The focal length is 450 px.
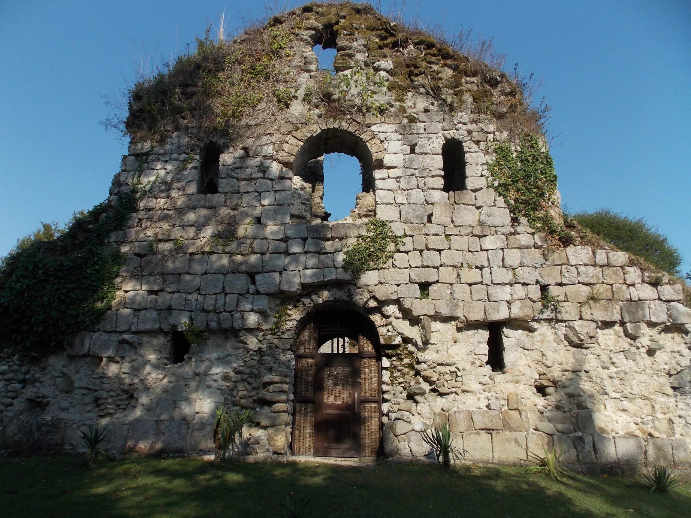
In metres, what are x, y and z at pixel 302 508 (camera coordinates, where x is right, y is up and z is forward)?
(-0.47, -2.74, 4.92)

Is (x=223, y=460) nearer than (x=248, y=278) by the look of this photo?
Yes

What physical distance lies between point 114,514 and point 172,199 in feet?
19.3

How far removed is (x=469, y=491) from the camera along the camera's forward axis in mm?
6181

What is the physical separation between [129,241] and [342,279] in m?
4.42

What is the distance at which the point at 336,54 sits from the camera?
33.2ft

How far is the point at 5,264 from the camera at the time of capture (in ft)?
28.7

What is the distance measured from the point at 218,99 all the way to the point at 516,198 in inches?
265

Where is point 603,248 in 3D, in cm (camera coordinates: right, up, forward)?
(495, 20, 861)

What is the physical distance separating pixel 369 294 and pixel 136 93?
284 inches

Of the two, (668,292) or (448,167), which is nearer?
(668,292)

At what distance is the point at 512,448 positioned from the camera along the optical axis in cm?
745

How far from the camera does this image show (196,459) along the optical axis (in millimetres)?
7508

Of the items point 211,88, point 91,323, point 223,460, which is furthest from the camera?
point 211,88

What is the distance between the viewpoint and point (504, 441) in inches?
295

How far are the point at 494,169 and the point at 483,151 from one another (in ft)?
1.46

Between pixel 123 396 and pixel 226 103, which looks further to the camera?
pixel 226 103

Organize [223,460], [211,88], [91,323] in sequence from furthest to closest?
[211,88] → [91,323] → [223,460]

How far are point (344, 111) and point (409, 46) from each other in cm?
237

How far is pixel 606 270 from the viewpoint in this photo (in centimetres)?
835

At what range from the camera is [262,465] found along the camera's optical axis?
7247 millimetres

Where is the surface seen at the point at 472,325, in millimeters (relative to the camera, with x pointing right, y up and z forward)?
(2345, -1230, 8269)

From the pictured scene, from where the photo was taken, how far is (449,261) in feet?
27.7
